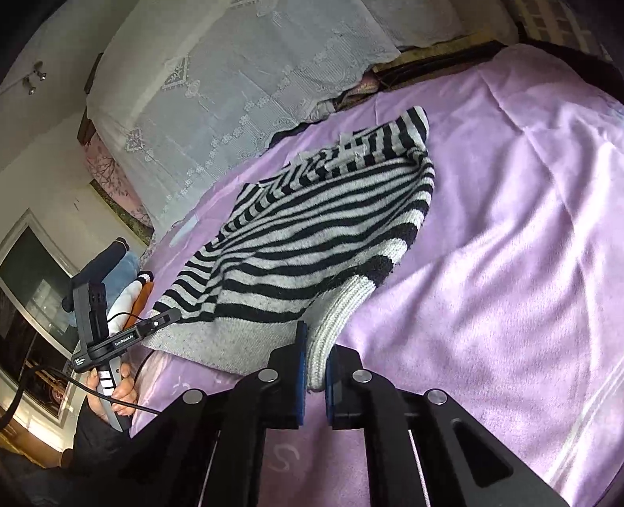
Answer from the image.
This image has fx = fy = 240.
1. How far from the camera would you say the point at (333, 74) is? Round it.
61 cm from the camera.
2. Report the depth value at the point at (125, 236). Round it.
Roughly 159 cm from the viewpoint.
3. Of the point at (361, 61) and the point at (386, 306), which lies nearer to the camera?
That would be the point at (386, 306).
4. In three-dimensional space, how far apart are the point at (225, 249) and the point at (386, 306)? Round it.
That's roughly 29 cm.
